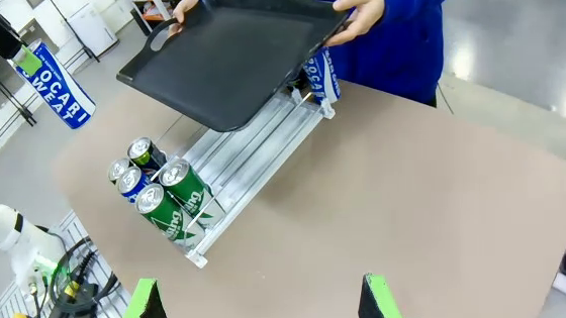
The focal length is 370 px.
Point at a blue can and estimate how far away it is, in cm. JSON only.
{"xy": [132, 182], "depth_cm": 55.7}
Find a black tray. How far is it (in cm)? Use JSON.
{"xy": [241, 45], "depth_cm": 59.7}
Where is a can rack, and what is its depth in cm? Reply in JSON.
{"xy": [236, 162], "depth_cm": 69.8}
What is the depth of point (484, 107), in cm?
160.6
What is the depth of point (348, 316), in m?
0.457
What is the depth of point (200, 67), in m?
0.609
